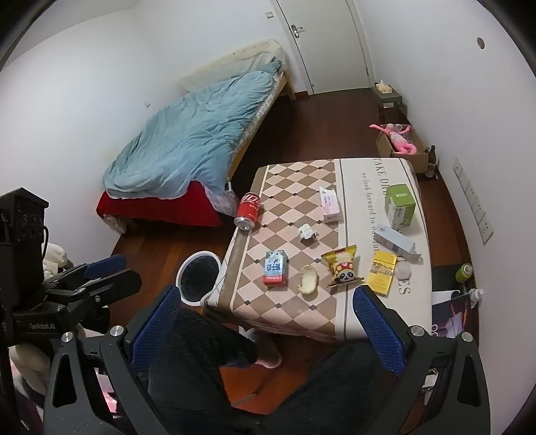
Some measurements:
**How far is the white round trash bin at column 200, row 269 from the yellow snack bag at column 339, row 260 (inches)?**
roughly 28.4 in

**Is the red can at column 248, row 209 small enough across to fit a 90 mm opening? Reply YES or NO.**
YES.

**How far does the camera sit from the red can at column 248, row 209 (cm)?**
Maybe 61.9 cm.

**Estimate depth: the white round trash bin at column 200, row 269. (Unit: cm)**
95.1 cm, roughly.

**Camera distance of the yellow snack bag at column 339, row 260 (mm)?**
Approximately 425 mm.

